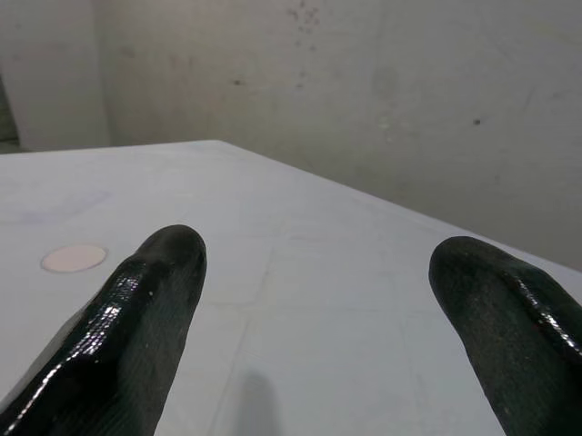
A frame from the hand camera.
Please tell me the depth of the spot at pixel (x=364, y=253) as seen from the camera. It's roughly 14.6in from the lens.
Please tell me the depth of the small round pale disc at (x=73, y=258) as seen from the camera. It's roughly 12.7in from the lens.
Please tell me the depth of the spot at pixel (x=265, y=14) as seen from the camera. It's roughly 32.7in from the lens.
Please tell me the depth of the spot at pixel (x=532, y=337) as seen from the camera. It's roughly 2.6in from the lens.
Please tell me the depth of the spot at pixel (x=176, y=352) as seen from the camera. It's roughly 3.3in from the lens.
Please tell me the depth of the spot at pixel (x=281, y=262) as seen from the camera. It's roughly 13.5in from the lens.
